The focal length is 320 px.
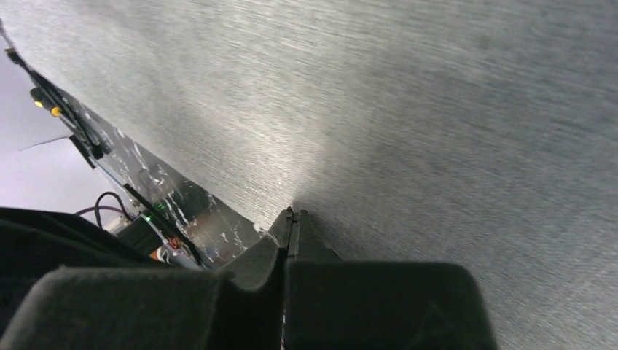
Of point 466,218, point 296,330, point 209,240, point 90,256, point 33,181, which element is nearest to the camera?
point 296,330

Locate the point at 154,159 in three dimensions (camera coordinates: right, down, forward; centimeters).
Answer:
(-14.5, -1.8, 29.6)

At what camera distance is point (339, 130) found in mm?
99

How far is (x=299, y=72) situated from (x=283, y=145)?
3.6 cm

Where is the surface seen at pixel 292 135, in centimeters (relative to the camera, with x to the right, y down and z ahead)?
(-0.6, -1.6, 11.7)

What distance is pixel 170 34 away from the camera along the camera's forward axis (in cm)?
13.3

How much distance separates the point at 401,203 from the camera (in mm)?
99

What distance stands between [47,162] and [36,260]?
0.651m

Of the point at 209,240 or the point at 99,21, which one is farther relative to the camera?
the point at 209,240

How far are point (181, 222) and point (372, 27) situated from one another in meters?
0.406

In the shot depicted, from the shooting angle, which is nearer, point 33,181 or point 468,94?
point 468,94

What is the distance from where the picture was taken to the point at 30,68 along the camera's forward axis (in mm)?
445

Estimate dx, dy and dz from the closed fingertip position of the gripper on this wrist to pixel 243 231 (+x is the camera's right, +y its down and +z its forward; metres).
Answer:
(-0.044, 0.025, 0.102)

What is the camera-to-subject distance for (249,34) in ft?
0.330

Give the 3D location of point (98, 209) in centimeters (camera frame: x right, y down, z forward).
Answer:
(-46.3, 6.9, 68.7)

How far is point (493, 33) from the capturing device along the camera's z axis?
0.056 m

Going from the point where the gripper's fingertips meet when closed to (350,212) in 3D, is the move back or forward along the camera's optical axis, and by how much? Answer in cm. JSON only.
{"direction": "back", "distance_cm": 2.7}

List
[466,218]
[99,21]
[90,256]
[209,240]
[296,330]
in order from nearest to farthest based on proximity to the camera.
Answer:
[296,330], [466,218], [90,256], [99,21], [209,240]

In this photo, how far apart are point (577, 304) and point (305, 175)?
91mm

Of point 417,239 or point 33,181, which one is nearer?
point 417,239

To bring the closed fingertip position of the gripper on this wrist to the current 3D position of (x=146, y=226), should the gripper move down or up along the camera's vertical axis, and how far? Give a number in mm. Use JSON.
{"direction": "down", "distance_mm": 61}

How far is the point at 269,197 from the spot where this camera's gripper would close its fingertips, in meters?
0.022

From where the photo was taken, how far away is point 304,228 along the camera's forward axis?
11.4 centimetres

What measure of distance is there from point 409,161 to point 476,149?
0.019m

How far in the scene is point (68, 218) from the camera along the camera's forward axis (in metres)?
0.161

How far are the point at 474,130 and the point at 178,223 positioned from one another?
0.443 meters

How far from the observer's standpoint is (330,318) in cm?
3.0
